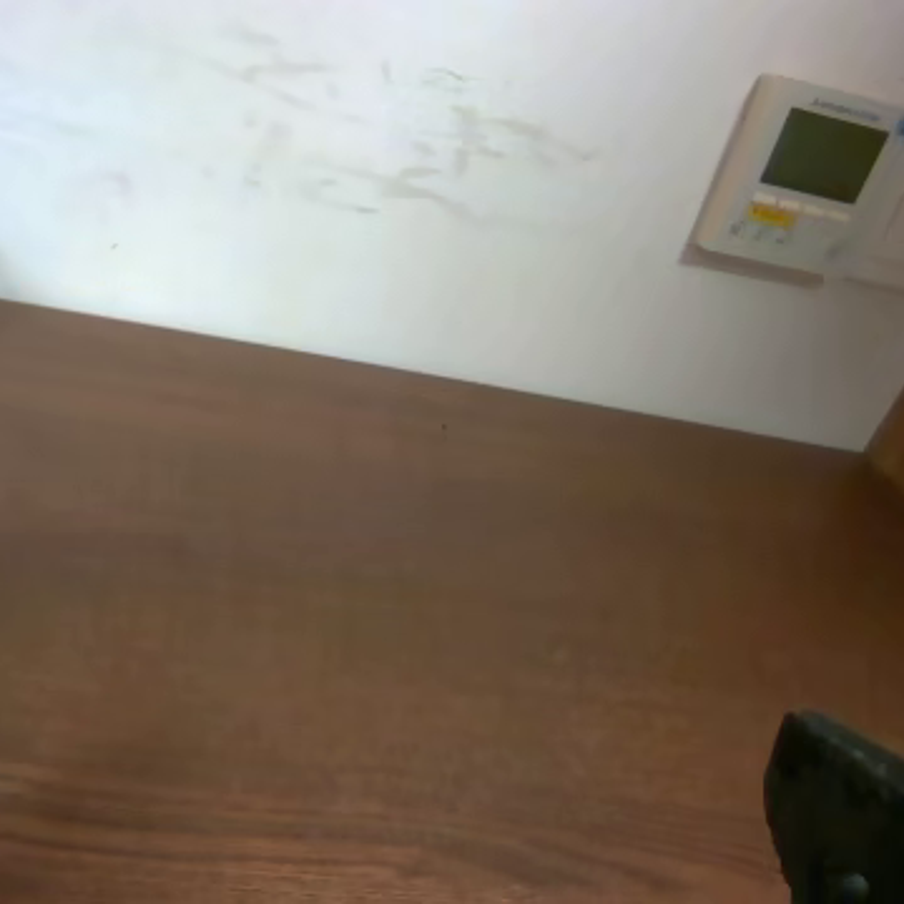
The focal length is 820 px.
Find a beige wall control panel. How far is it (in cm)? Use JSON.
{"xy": [827, 172], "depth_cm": 60.4}
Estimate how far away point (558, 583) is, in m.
0.440
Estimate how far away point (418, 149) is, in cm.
57.1
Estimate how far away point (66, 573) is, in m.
0.358
